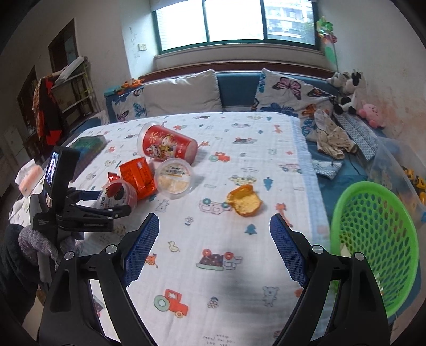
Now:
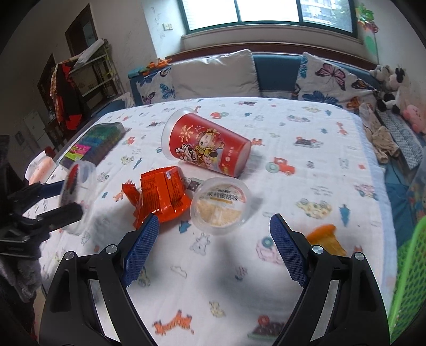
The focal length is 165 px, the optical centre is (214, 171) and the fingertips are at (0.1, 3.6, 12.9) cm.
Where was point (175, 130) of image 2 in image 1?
[146, 136]
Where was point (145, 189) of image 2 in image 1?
[125, 177]
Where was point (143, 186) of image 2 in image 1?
[123, 175]
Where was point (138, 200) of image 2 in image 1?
[120, 185]
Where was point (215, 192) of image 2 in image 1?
[170, 169]
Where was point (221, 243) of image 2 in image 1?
[176, 204]
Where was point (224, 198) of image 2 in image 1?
[176, 173]
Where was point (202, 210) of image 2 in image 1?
[163, 182]
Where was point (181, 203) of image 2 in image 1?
[151, 185]
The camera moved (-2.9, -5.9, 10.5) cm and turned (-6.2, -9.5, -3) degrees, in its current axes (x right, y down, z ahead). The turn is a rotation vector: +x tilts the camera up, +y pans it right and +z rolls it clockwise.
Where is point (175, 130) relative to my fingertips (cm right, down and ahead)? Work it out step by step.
Same point in image 1: (146, 136)
Lens distortion: too large to triangulate
Estimated depth ≈ 22.7 cm
Right of the camera ≈ -5.5 cm
Down from the camera ≈ -5.9 cm
From the fingertips = (right, down, depth) - fingertips = (-5.5, -5.9, 22.7) - (0.1, 3.6, 12.9) = (-5.6, -9.5, 9.8) cm
Would the fingertips close on that exact spot? no
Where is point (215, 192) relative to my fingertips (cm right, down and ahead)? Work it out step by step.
Same point in image 1: (170, 169)
Lens distortion: small
With the camera's turn undone = (170, 169) rotated by (6.2, 9.5, 3) degrees = (199, 150)
Parallax in y = 150 - 192 = -42 px
Pixels from centre = 150 - 171 = -21 px
Depth = (focal length × move down - pixels from centre × move ahead) / parallax = (165 × (-5.9) - (-21) × 10.5) / (-42) = (-973.5 - (-220.5)) / (-42) = -753 / (-42) = 17.9 cm
Right of the camera = (x - centre x) × depth / focal length = (215 - 214) × 17.9 / 165 = 0.1 cm
Down from the camera = (y - centre y) × depth / focal length = (192 - 171) × 17.9 / 165 = 2.3 cm
From the fingertips = (right, down, depth) - fingertips = (0.1, 2.3, 17.9) - (0.1, 3.6, 12.9) = (0.0, -1.3, 5.0) cm
Would the fingertips close on that exact spot? no
